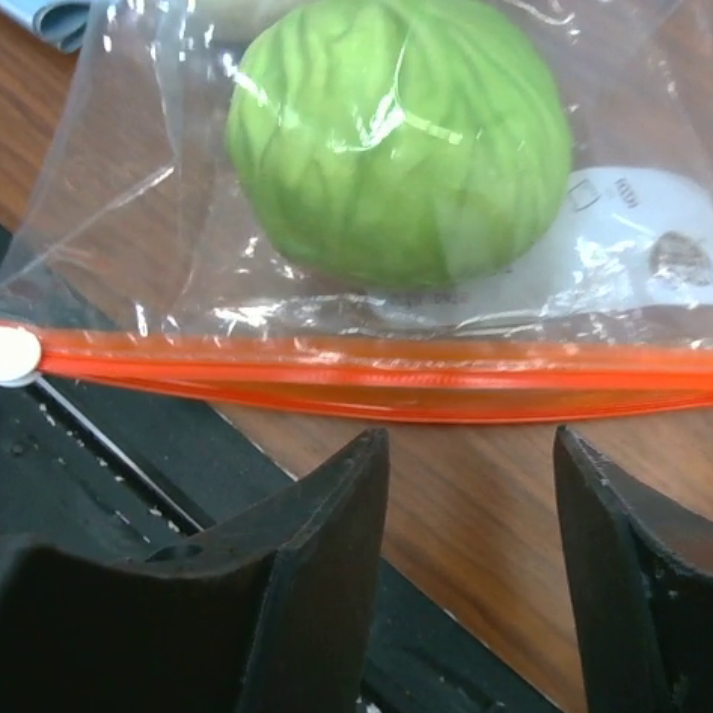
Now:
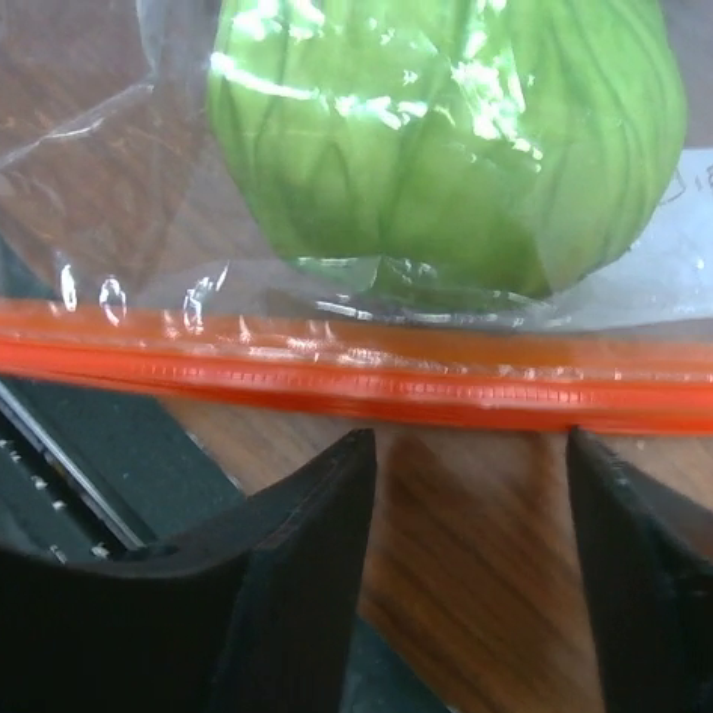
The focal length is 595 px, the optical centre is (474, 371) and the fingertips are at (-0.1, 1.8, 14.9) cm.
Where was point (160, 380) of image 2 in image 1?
[201, 382]
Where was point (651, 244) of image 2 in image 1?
[571, 246]
